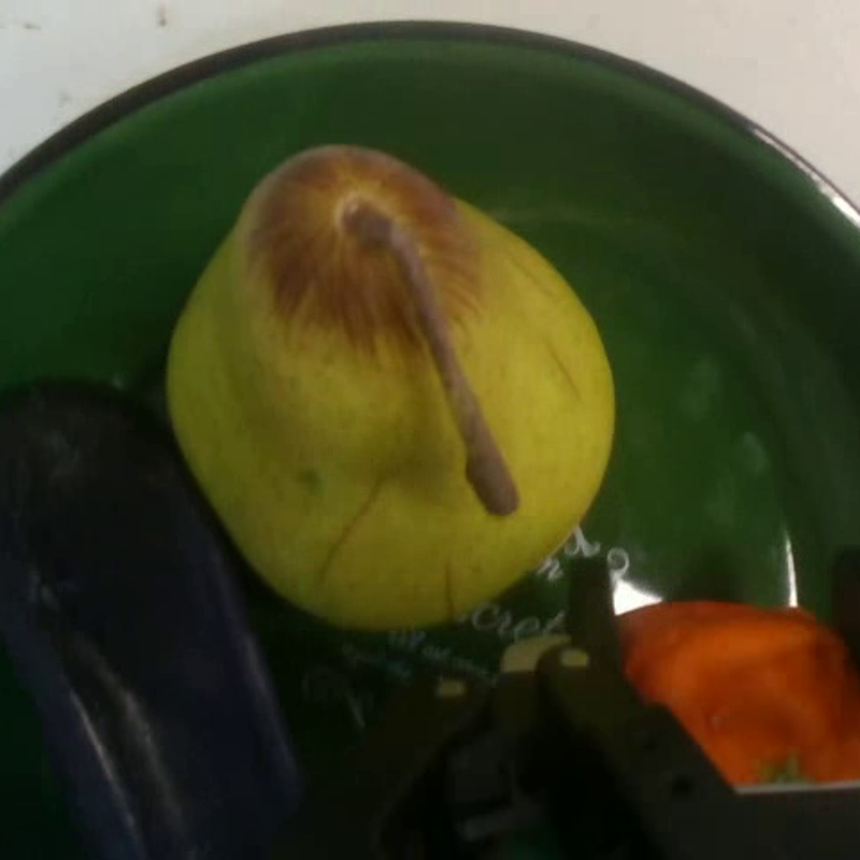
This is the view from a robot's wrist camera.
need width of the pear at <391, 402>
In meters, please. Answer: I'd estimate 0.076 m.
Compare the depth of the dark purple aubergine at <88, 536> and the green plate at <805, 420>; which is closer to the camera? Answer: That would be the dark purple aubergine.
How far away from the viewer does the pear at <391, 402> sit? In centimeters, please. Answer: About 14.9 cm from the camera.
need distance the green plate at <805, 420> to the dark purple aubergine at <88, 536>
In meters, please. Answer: About 0.144 m apart.
